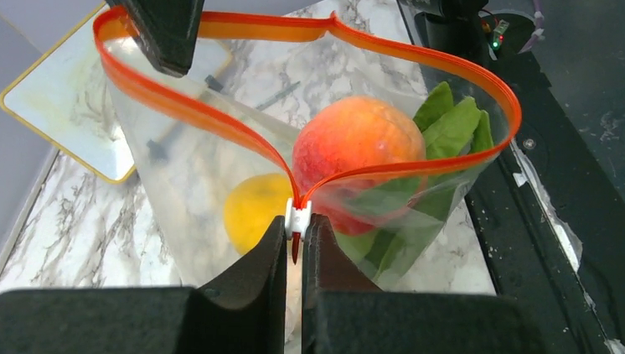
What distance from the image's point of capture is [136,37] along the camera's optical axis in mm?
158

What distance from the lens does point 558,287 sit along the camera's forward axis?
30.0 cm

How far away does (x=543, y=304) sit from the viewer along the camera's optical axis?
0.976 ft

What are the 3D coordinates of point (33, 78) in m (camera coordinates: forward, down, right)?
(0.544, -0.147, -0.418)

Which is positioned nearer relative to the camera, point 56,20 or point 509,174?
point 509,174

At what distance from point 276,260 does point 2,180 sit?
800 mm

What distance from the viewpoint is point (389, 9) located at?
0.595 metres

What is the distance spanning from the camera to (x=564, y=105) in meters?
0.386

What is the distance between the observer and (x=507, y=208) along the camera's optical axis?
1.153 feet

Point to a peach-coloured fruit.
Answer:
[357, 136]

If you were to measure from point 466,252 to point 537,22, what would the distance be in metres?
0.327

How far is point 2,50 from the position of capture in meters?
0.725

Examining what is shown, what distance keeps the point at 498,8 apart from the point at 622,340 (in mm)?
435

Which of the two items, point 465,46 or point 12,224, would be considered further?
point 12,224

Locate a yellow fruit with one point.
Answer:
(251,212)

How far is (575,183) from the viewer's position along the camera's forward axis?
1.109 ft

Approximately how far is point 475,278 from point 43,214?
689 mm

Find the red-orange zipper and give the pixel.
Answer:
(428,57)

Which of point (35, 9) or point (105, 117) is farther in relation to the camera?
point (35, 9)

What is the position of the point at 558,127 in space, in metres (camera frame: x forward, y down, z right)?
(0.375, -0.052, 0.259)
